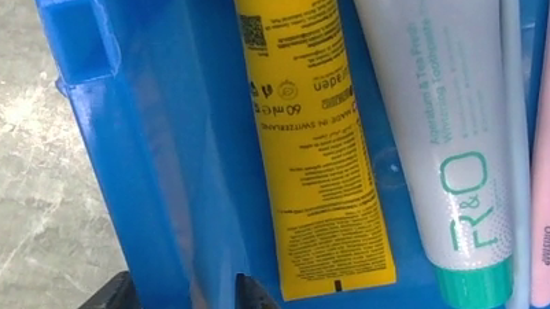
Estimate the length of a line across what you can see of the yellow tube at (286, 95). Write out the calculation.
True size ~ 3.1 cm
Edges: (252, 101), (351, 84)
Size in pixels = sqrt((351 - 252)**2 + (101 - 84)**2) = 100 px
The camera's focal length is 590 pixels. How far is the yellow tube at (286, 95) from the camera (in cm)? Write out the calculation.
Depth = focal length * true size / size in pixels = 590 * 3.1 / 100 = 18.3 cm
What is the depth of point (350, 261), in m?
0.23
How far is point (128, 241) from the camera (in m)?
0.12
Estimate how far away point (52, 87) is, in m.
0.21
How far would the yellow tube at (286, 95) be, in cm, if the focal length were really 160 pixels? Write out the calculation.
Depth = focal length * true size / size in pixels = 160 * 3.1 / 100 = 5.0 cm
